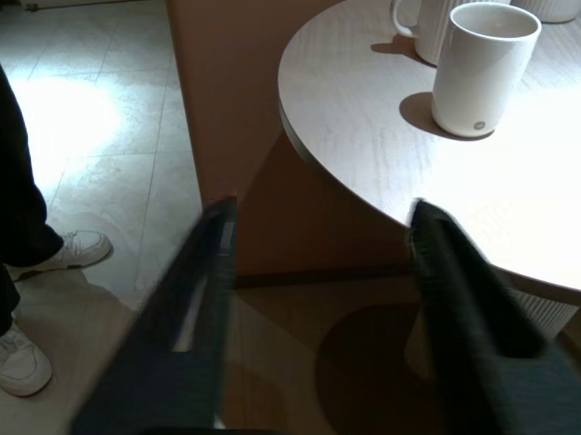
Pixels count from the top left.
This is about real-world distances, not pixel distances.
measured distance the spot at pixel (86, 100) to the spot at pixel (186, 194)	72.0 cm
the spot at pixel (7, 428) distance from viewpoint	95.8 cm
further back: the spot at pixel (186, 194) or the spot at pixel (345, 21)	The spot at pixel (186, 194)
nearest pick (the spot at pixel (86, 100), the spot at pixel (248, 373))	The spot at pixel (248, 373)
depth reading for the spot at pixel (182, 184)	149.0 cm
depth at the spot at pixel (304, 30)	61.9 cm
